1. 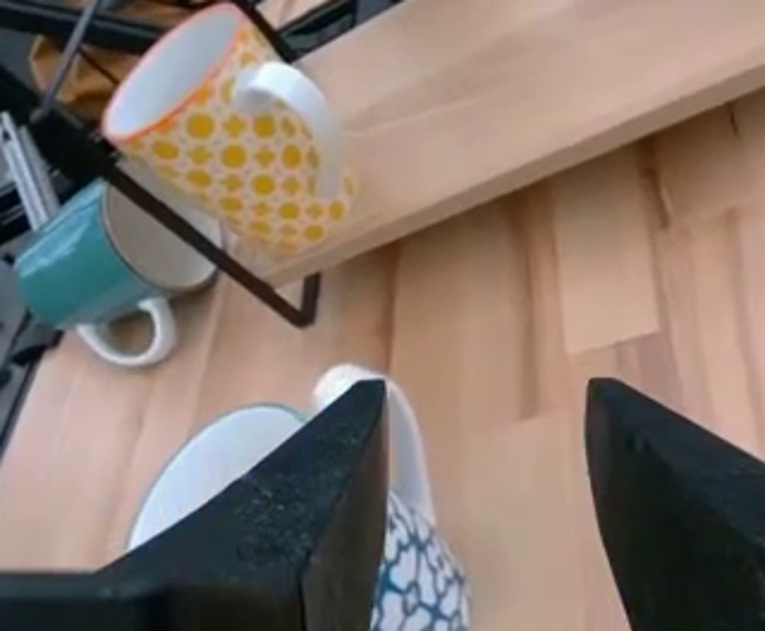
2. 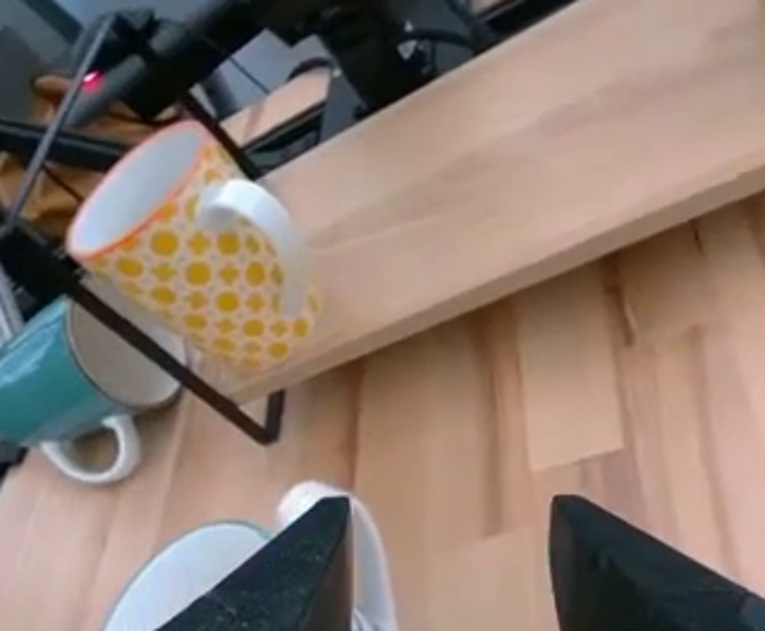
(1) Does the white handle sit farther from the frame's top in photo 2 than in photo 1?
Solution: Yes
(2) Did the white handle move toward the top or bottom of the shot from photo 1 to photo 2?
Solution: Bottom
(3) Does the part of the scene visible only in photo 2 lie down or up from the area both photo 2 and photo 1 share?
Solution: Up
